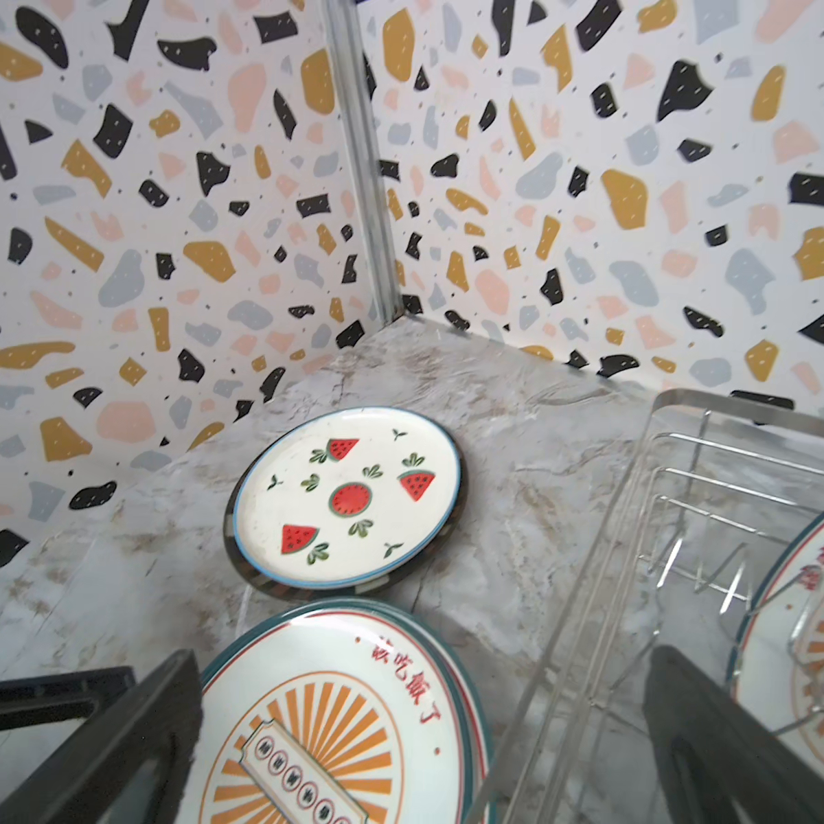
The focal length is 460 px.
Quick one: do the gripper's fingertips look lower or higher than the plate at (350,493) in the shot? lower
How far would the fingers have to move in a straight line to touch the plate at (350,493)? 343 millimeters
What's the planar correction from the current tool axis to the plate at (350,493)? left by 65 millimeters and down by 172 millimeters
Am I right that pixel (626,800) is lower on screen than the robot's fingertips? yes
